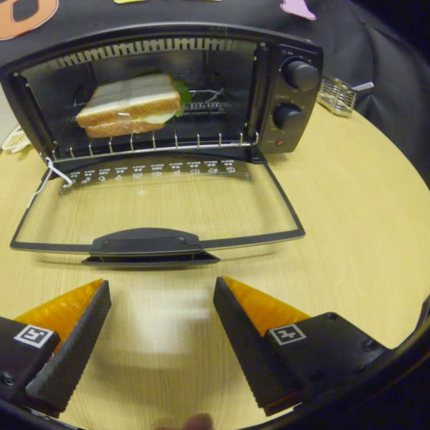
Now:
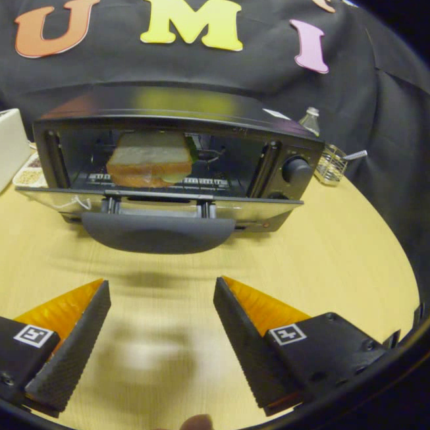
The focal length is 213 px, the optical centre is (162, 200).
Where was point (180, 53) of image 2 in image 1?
[158, 10]
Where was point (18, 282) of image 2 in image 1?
[8, 249]
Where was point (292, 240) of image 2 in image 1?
[315, 172]
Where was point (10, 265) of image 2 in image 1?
[0, 232]
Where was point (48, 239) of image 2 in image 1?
[37, 196]
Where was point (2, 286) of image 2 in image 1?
out of view
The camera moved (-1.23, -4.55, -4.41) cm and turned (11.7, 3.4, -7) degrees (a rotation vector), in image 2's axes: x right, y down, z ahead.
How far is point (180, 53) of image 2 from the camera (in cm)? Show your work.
Match in image 1: (158, 10)
Lens distortion: too large to triangulate
Depth by eye ≈ 52.9 cm
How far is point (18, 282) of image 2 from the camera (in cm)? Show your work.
Match in image 1: (8, 249)
Lens distortion: too large to triangulate
Depth by eye ≈ 21.6 cm
